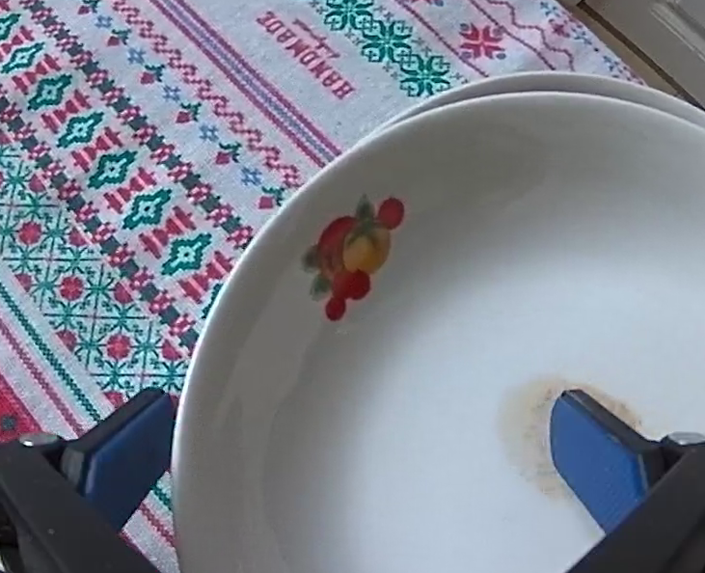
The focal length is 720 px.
> If you stretched a string from the spot at [121, 372] straight to the spot at [617, 545], how long would it be (cm)?
14.4 cm
> depth from camera for the spot at [340, 13]
Use cm.
22.6 cm
> What is the depth value of the spot at [99, 546] (cm)?
7.2 cm
> Depth reading at the spot at [704, 106] (cm)?
77.2 cm
> Estimate the distance from the camera to the spot at [262, 259]. Use cm.
14.4 cm
